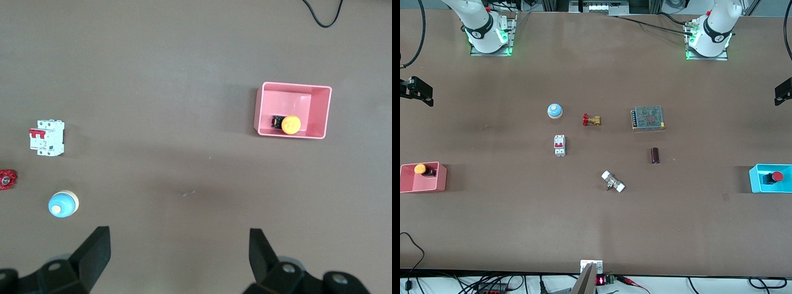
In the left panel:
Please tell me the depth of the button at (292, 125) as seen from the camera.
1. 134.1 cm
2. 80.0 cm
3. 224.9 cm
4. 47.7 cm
4.
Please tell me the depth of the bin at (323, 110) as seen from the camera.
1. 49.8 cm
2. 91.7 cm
1.
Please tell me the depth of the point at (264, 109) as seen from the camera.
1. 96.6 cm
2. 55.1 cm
2.
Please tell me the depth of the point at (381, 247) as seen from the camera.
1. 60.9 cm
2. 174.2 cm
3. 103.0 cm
1.
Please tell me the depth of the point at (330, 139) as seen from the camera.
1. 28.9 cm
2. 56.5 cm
2.
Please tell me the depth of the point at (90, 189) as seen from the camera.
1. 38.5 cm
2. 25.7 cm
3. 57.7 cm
3.
